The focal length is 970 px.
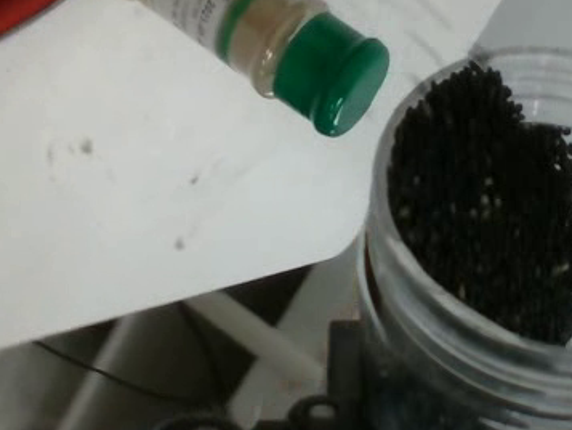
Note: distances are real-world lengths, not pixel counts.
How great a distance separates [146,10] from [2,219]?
99 mm

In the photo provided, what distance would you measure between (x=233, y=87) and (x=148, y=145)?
56 mm

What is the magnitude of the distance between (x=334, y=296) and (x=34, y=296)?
75.1 centimetres

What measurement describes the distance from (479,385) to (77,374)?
56.49 inches

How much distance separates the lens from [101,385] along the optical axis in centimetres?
130.5

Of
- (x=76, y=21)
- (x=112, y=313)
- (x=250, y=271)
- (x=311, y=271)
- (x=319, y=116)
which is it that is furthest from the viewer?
(x=311, y=271)

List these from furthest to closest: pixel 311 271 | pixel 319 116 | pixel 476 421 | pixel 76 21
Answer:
pixel 311 271 → pixel 76 21 → pixel 319 116 → pixel 476 421

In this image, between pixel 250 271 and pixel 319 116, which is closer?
pixel 319 116

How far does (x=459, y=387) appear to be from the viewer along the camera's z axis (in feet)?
0.481

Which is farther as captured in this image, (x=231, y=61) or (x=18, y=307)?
(x=18, y=307)

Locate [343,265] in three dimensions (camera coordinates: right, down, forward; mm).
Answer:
(69, 61, 1161)

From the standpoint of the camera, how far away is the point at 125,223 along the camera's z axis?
1.536 ft

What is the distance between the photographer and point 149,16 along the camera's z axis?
1.269 ft

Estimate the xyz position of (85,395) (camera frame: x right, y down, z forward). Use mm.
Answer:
(-265, 241, 1308)

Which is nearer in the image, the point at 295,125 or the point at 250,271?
the point at 295,125

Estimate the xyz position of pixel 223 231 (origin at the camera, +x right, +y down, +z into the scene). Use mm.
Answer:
(-36, 10, 565)

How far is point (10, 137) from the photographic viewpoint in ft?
1.192

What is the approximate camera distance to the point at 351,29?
31.8cm

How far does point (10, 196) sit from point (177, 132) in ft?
0.313

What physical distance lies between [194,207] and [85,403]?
85.9cm

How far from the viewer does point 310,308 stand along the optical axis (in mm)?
1184

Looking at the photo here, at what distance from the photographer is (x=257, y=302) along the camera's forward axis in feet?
4.345

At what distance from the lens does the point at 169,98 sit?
1.422 feet
